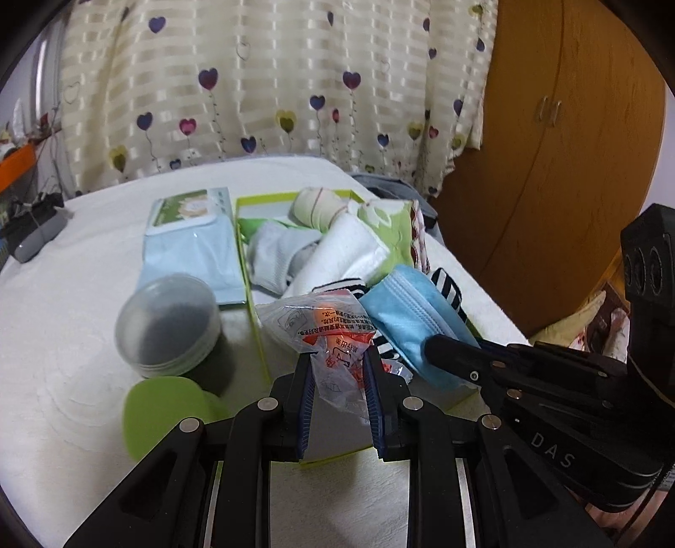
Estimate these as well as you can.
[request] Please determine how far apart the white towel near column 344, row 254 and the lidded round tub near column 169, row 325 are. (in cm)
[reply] ~12.1 cm
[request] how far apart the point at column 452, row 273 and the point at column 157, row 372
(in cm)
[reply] ~29.0 cm
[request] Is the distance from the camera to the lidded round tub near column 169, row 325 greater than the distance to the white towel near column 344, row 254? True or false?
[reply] false
